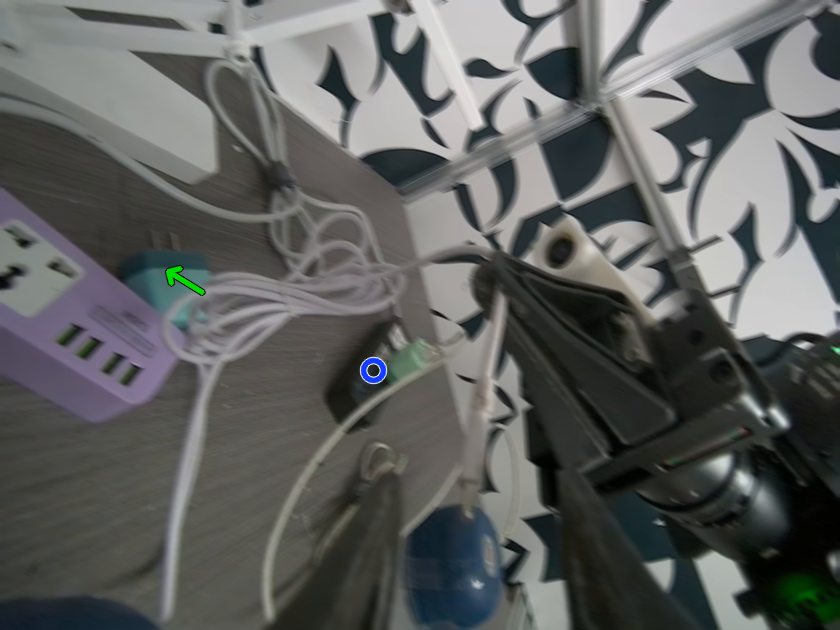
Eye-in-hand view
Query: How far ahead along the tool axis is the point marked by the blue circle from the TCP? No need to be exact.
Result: 0.27 m.
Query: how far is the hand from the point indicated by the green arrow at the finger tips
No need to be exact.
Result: 0.25 m.
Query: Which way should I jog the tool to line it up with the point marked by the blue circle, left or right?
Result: Left.
